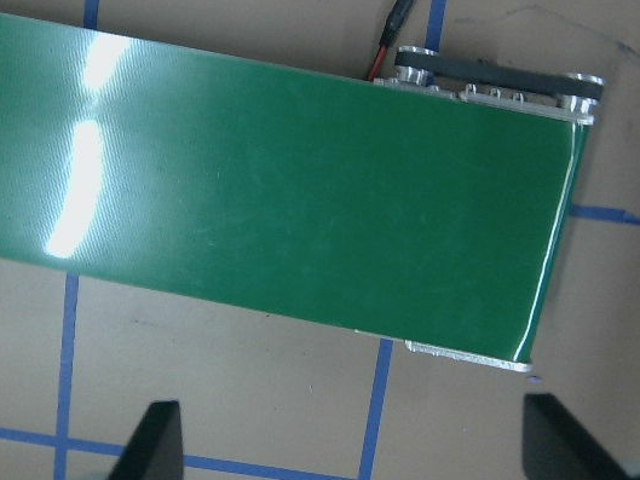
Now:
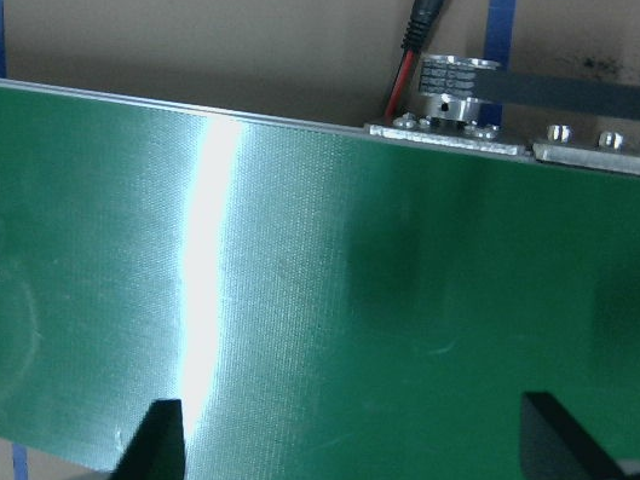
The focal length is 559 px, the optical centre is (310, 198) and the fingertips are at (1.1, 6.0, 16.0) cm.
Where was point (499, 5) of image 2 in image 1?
[433, 24]
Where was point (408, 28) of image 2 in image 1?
[383, 32]
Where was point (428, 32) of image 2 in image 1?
[395, 35]
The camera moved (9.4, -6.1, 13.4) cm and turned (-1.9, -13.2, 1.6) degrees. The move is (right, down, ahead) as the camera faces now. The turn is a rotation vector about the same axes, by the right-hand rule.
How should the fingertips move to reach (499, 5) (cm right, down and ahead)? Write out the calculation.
Same point in image 1: (433, 24)
Lens distortion: small
Without the rotation = (433, 24) rotated by (1.9, 13.2, -1.6) degrees = (574, -18)
Shift in x = 574 − 499 = 75 px
Pixels from centre = 574 − 310 = 264 px
Depth = (focal length × move right − pixels from centre × move ahead) / shift = (559 × 9.4 − 264 × 13.4) / 75 = (5254.6 − 3537.6) / 75 = 1717 / 75 = 22.9 cm
Right of the camera = (x − centre x) × depth / focal length = (499 − 310) × 22.9 / 559 = 7.7 cm
Down from the camera = (y − centre y) × depth / focal length = (5 − 198) × 22.9 / 559 = -7.9 cm
From the fingertips = (right, down, depth) − fingertips = (7.7, -7.9, 22.9) − (1.1, 6.0, 16.0) = (6.6, -13.9, 6.9) cm
Between the fingers? no
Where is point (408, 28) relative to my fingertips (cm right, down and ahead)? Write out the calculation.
Same point in image 1: (383, 32)
Lens distortion: small
Without the rotation = (383, 32) rotated by (1.9, 13.2, -1.6) degrees = (517, -3)
Shift in x = 517 − 408 = 109 px
Pixels from centre = 517 − 310 = 207 px
Depth = (focal length × move right − pixels from centre × move ahead) / shift = (559 × 9.4 − 207 × 13.4) / 109 = (5254.6 − 2773.8) / 109 = 2480.8 / 109 = 22.8 cm
Right of the camera = (x − centre x) × depth / focal length = (408 − 310) × 22.8 / 559 = 4.0 cm
Down from the camera = (y − centre y) × depth / focal length = (28 − 198) × 22.8 / 559 = -6.9 cm
From the fingertips = (right, down, depth) − fingertips = (4.0, -6.9, 22.8) − (1.1, 6.0, 16.0) = (2.9, -12.9, 6.8) cm
Between the fingers? no
